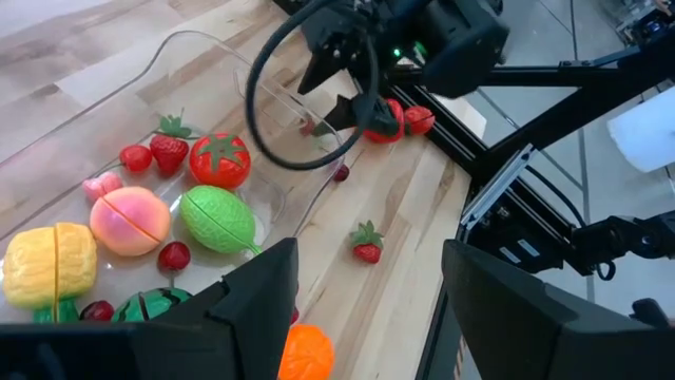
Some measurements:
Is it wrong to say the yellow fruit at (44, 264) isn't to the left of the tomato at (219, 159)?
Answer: Yes
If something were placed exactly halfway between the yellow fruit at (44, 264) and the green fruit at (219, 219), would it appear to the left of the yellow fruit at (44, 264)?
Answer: No
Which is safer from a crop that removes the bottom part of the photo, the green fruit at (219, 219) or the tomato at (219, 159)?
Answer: The tomato
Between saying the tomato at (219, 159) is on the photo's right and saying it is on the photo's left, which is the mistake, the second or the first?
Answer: The first
